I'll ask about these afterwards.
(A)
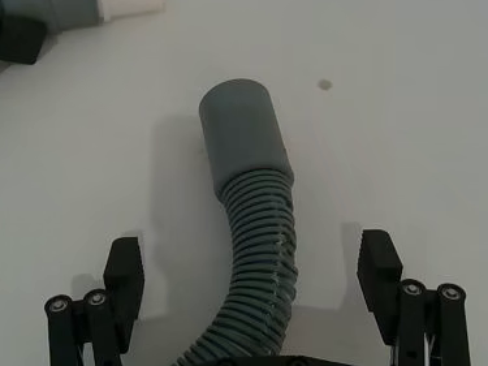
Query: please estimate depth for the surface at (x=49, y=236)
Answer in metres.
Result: 0.175 meters
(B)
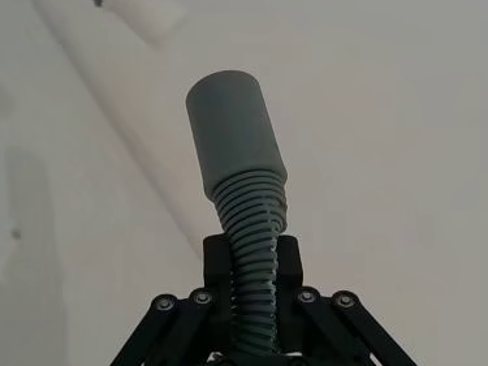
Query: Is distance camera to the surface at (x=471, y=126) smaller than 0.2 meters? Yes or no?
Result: no
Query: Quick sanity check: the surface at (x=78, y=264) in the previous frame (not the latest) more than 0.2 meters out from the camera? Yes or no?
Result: no
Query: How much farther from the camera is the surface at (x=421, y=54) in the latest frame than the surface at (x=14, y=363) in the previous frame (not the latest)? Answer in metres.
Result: 0.197 meters
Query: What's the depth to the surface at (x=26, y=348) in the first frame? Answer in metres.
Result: 0.156 meters
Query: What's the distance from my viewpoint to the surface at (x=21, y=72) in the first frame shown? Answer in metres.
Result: 0.208 meters
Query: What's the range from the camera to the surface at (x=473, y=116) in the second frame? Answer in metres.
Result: 0.344 meters
